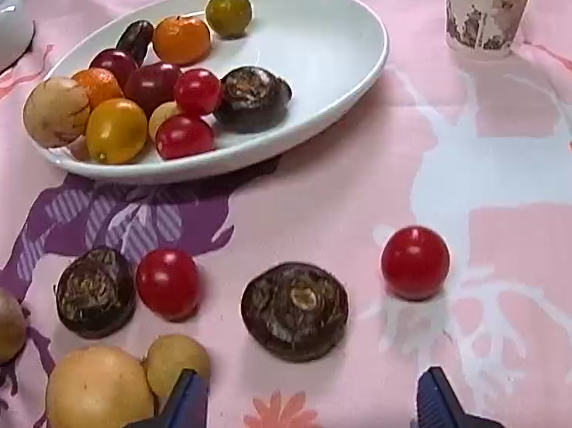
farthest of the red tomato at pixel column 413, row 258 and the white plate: white plate
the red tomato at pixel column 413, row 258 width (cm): 2.9
